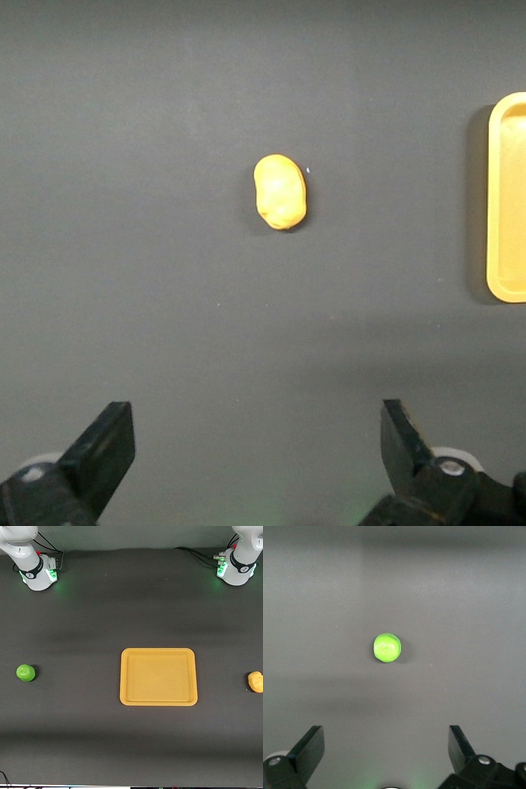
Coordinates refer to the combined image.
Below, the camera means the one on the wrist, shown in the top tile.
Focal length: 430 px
Q: How much further along its pointing direction must the tool tip go to reach the level of the potato seen at <282, 192>? In inches, please.
A: 14.5
Q: Need the vertical delta between the gripper's pointing axis and the potato seen at <282, 192> in end-effector coordinates. In inches, please. Use signs: + is down.
A: -4.8
